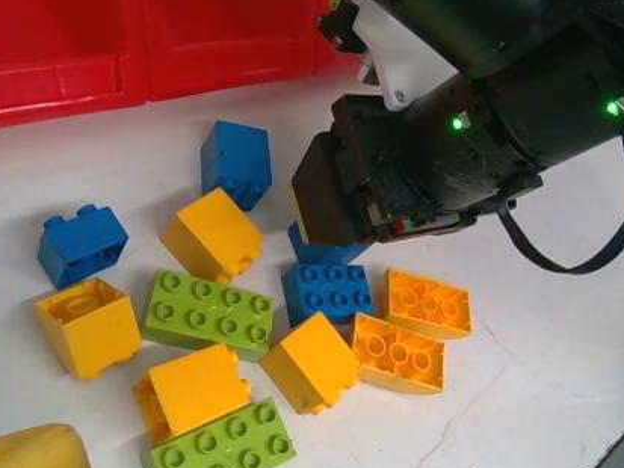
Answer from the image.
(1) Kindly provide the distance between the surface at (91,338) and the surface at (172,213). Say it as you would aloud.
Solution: Ten centimetres
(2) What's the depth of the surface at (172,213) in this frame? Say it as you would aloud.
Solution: Thirty-four centimetres
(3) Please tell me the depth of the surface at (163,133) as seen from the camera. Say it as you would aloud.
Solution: Thirty-seven centimetres
